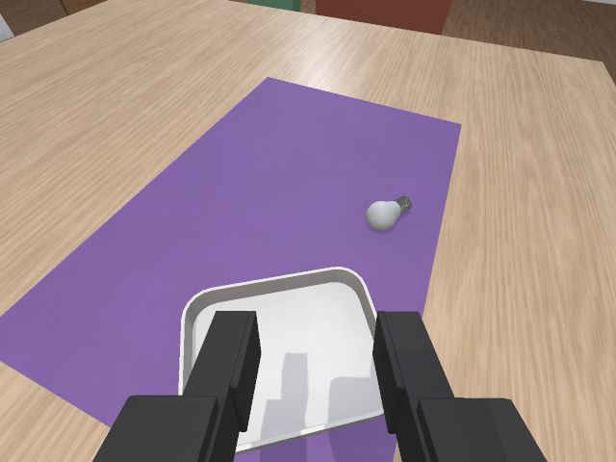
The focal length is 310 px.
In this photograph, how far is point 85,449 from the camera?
0.664ft

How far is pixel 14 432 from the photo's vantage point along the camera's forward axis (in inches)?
8.14

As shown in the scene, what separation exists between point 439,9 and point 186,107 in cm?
118.5

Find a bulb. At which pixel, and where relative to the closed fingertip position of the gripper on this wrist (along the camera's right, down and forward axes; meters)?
(387, 213), offset (0.074, -0.055, 0.184)

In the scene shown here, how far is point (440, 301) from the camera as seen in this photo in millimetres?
277

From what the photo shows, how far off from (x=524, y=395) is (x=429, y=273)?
0.370 feet

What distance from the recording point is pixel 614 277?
29.9 cm

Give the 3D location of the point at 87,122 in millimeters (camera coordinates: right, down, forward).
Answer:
(-309, -151, 429)

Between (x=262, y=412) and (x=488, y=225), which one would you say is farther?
(x=488, y=225)

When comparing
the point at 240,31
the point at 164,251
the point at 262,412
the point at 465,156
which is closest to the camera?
the point at 262,412

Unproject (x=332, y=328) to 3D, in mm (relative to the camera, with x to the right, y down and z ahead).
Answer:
(20, 80, 252)

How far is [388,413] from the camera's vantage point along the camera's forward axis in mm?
93

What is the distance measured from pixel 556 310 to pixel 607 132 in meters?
0.360

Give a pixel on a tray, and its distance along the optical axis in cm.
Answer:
(297, 352), 24.0 cm

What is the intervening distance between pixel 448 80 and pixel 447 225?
13.70 inches

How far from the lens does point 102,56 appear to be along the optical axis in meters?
0.557

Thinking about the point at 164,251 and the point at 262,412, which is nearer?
the point at 262,412

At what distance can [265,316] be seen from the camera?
0.257 metres

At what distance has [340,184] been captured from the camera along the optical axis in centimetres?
36.4
